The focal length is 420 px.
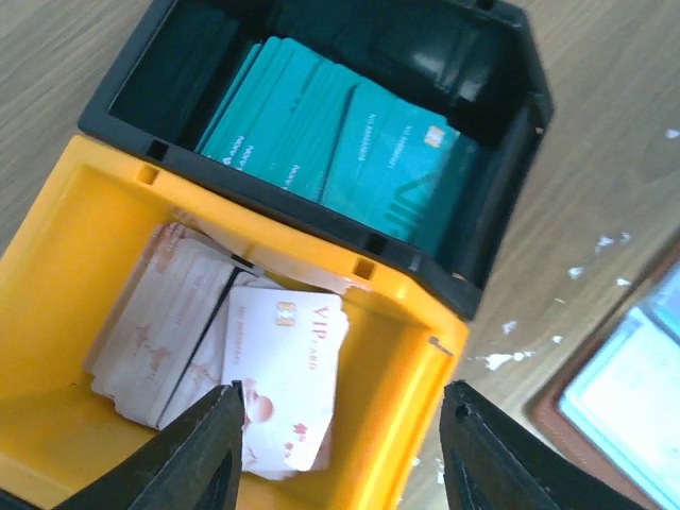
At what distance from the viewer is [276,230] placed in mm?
151

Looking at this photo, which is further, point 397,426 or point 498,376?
point 498,376

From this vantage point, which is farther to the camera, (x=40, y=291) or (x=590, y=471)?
(x=590, y=471)

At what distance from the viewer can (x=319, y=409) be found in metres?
0.202

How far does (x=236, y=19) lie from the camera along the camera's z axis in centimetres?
21.3

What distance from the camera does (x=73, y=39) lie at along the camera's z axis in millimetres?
249

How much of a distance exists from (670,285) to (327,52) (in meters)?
0.224

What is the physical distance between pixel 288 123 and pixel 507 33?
112 mm

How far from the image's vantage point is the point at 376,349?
202mm

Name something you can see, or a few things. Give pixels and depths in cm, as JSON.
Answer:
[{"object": "teal-card bin", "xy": [510, 170], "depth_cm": 19.3}, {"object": "orange bin", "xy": [64, 319], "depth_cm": 18.4}]

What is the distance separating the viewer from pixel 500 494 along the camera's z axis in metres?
0.064

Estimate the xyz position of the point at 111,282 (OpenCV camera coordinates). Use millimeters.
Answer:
(-111, 11, 202)

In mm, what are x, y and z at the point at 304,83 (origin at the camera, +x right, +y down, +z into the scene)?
(-19, -96, 227)

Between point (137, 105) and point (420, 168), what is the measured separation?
13.8cm

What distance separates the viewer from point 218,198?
0.153 metres

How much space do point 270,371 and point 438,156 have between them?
14.2 centimetres

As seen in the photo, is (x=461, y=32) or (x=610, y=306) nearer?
(x=461, y=32)

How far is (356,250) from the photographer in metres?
0.150
